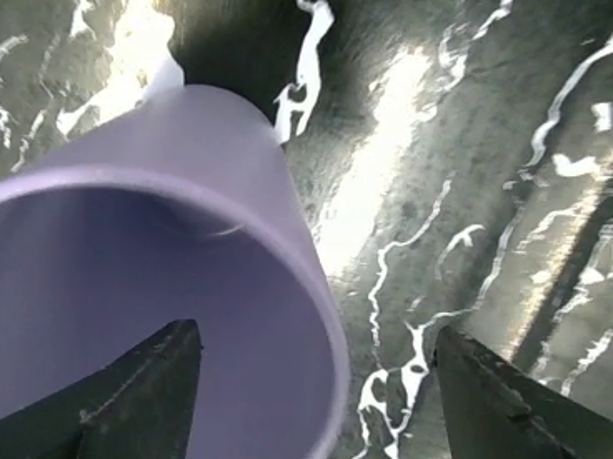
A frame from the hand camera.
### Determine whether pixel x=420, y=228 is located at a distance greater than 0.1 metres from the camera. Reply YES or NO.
YES

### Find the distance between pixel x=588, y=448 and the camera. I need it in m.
0.076 metres

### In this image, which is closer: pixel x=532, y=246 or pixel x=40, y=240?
pixel x=40, y=240

